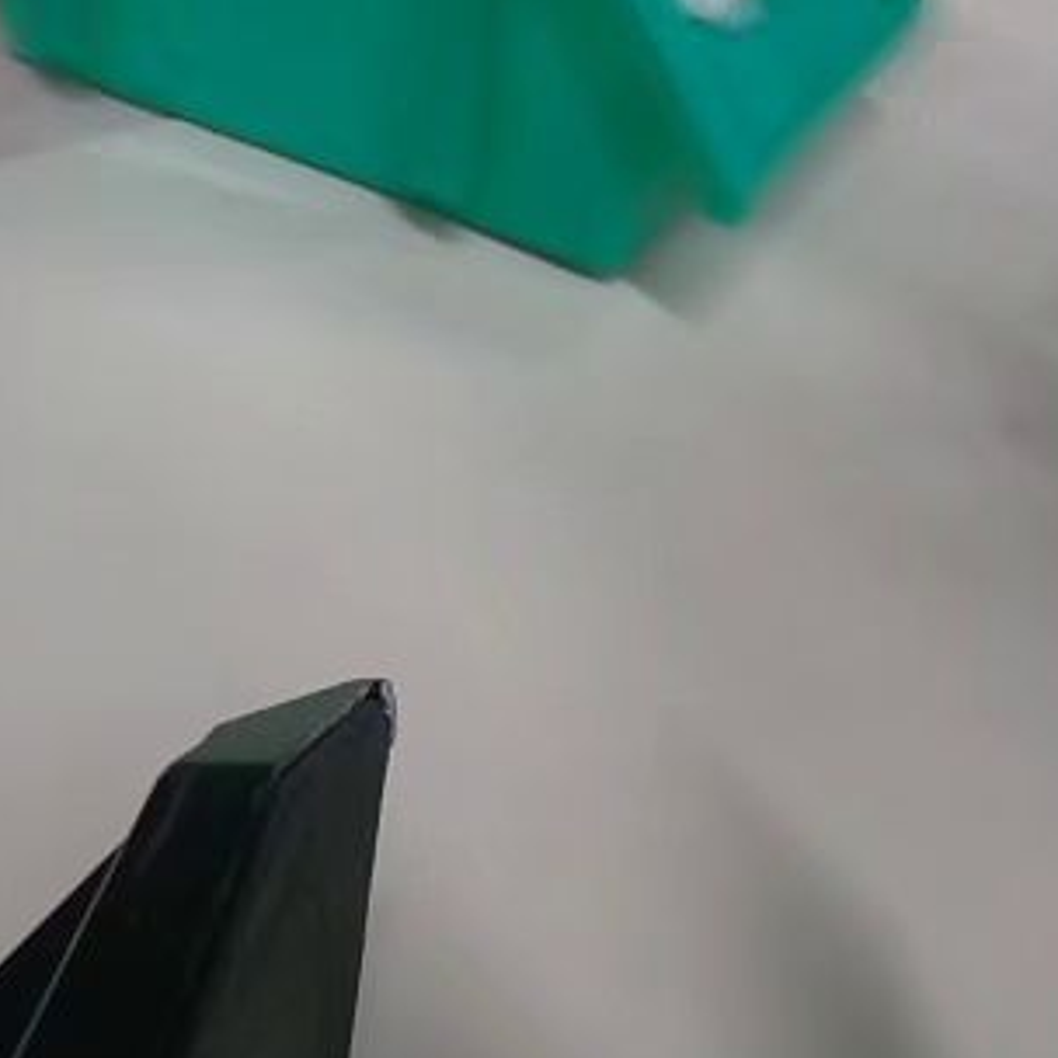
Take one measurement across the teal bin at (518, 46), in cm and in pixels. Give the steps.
Actual size ≈ 17.5 cm
Edge pixels: (15, 46), (889, 46)
Size in the image = 889 − 15 = 874 px
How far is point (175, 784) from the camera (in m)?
0.075
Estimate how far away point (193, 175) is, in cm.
25.6
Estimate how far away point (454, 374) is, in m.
0.225
